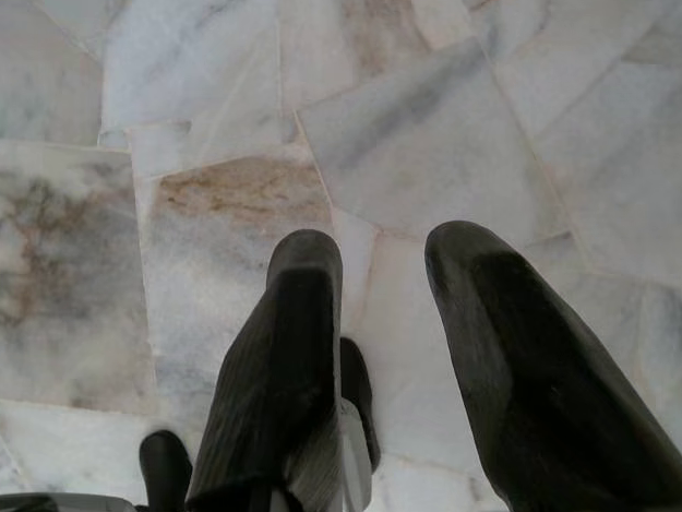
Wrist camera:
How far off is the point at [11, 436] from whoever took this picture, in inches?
Roughly 27.1 in
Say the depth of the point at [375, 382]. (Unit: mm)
Roughly 646 mm
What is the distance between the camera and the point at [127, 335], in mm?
Roughly 686 mm
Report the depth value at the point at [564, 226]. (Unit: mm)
Roughly 653 mm
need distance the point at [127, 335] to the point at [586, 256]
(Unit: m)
Roughly 0.711 m
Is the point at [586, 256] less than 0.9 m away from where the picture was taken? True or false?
True
